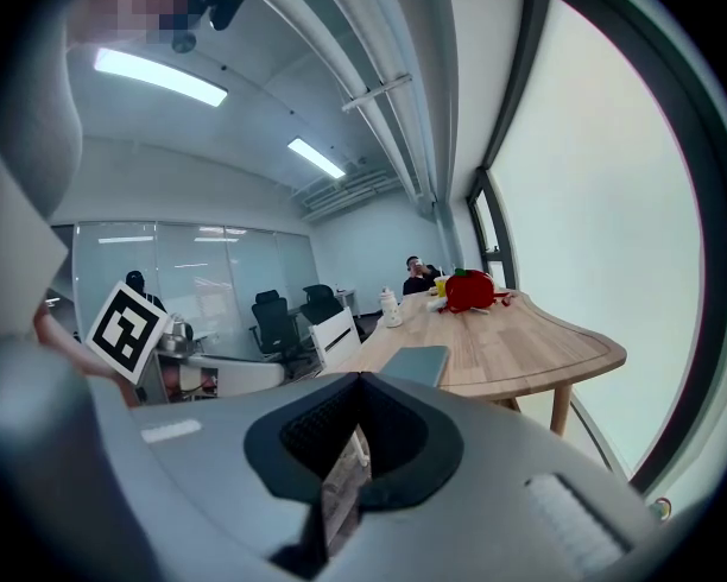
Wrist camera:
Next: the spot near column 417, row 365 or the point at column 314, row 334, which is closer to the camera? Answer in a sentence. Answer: Between the spot near column 417, row 365 and the point at column 314, row 334, the one closer to the camera is the spot near column 417, row 365.
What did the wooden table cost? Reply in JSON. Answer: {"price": null, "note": "can't tell from the photo"}
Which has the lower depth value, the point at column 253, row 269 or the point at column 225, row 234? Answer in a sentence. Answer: Depth-wise, of the point at column 253, row 269 and the point at column 225, row 234, the nearer is the point at column 225, row 234.
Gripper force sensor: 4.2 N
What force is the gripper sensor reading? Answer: The gripper force sensor reads 4.2 N.
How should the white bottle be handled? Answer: Grip it gently around the middle and keep it upright in case it has liquid inside.
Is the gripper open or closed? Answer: The gripper looks closed, with its fingertips meeting.
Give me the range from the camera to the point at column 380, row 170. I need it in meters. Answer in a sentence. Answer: The z-distance from the camera to the point at column 380, row 170 is 3.21 m.
